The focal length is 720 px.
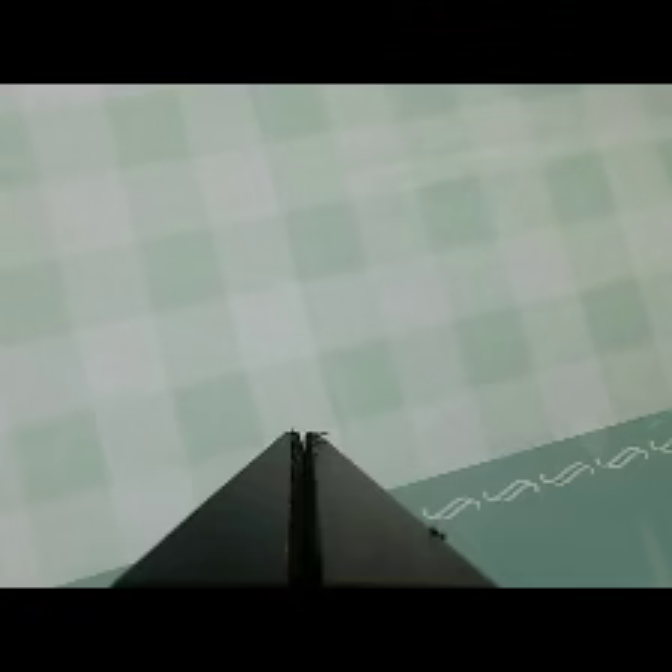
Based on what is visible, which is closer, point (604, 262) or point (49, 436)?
point (49, 436)

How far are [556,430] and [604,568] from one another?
0.079m

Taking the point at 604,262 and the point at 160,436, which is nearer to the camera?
the point at 160,436

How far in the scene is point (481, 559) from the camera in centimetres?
38.0

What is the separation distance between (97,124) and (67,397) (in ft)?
0.465

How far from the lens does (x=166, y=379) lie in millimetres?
362

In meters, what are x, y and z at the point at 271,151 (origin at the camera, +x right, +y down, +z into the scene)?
(-0.022, -0.106, 0.388)

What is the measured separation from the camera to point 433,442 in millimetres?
384

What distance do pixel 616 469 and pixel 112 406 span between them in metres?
0.275

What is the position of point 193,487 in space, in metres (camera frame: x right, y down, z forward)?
(-0.059, 0.069, 0.357)

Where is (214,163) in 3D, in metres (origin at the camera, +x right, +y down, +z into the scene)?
(-0.052, -0.097, 0.381)

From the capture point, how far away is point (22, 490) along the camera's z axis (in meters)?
0.342

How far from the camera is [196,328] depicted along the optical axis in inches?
14.49

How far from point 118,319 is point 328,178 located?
0.442 feet

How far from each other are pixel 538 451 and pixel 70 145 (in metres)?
0.296

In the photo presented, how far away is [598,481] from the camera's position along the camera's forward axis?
0.398m

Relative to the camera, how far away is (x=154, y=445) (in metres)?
0.357

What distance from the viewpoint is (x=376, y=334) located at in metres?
0.385

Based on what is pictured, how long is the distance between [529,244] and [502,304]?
39mm

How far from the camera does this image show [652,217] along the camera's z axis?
0.427m
